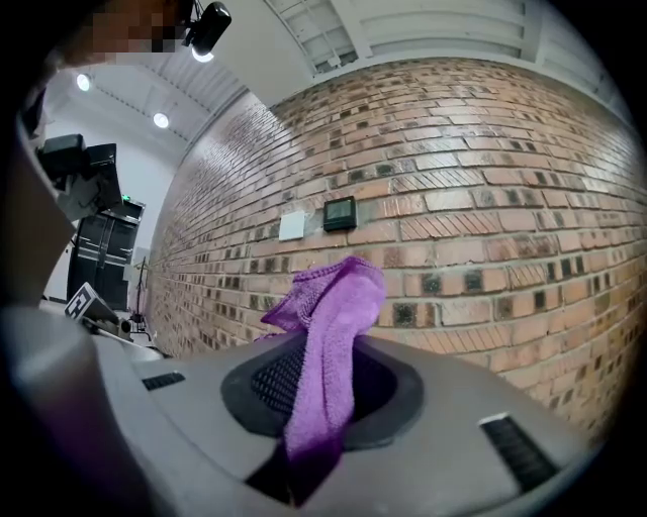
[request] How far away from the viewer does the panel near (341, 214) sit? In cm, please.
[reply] 38.8 cm
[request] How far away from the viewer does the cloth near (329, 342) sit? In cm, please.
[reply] 8.6 cm
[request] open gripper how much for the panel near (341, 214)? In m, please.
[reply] 0.091 m
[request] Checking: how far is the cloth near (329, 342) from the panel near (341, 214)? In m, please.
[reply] 0.345 m
